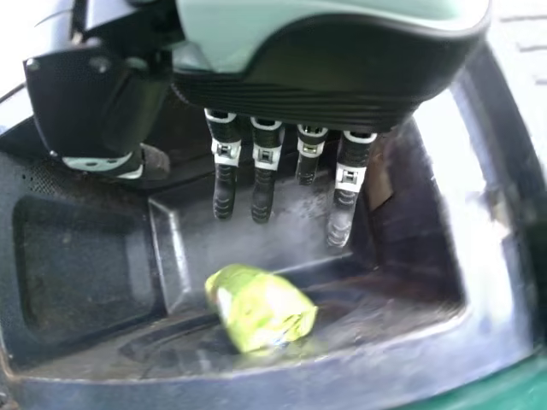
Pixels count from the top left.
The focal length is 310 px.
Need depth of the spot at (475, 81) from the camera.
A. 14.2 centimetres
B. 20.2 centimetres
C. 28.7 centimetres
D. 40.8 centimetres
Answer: A. 14.2 centimetres
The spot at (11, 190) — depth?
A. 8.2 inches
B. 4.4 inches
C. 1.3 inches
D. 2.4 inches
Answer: A. 8.2 inches
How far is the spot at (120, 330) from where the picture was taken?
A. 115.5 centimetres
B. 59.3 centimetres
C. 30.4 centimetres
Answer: C. 30.4 centimetres
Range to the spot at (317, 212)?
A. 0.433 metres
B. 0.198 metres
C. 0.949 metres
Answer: A. 0.433 metres
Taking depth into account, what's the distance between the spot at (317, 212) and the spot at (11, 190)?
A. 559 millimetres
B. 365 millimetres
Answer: B. 365 millimetres
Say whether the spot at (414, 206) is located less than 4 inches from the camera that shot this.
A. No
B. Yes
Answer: A. No
